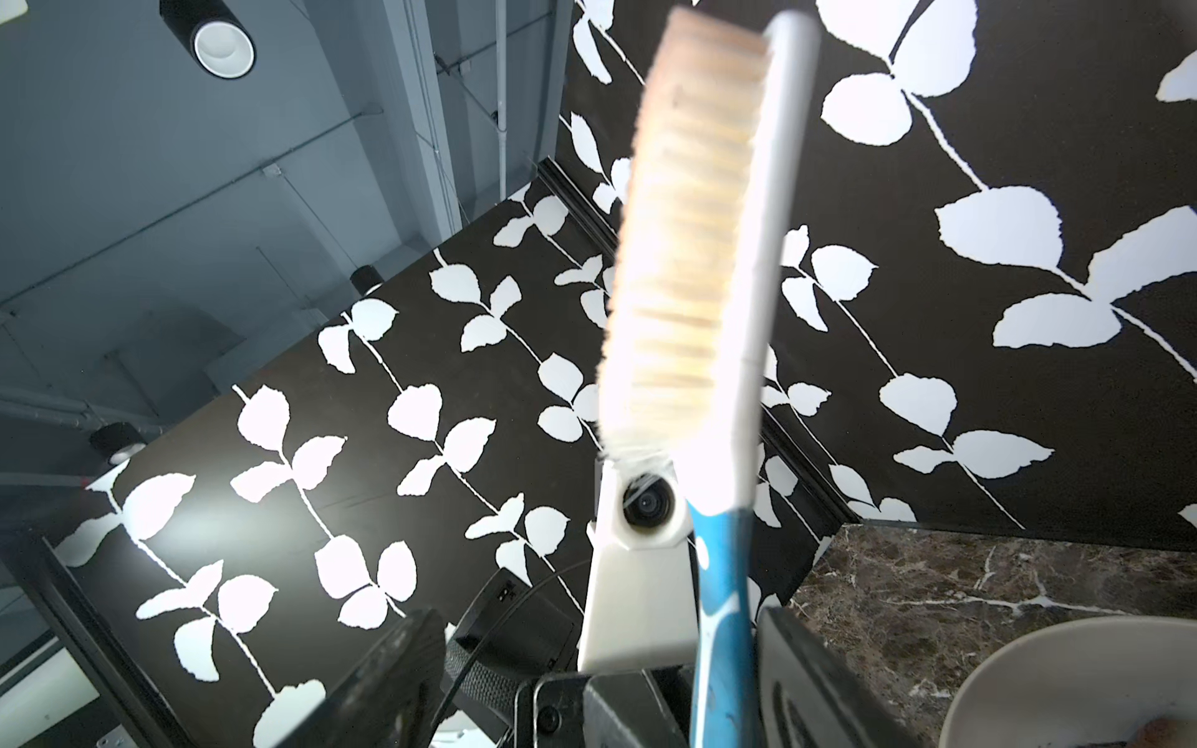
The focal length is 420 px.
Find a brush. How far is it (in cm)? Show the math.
Pixel: (717, 144)
Opposite edges: (599, 367), (761, 381)
Apparent size = √((761 - 599)² + (381 - 367)²) = 163 px
Physical size ≈ 3.6 cm
Depth = focal length × physical size / apparent size = 420 × 3.6 / 163 = 9.3 cm
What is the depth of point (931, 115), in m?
0.380
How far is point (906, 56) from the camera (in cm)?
36.7
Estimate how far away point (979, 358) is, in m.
0.485
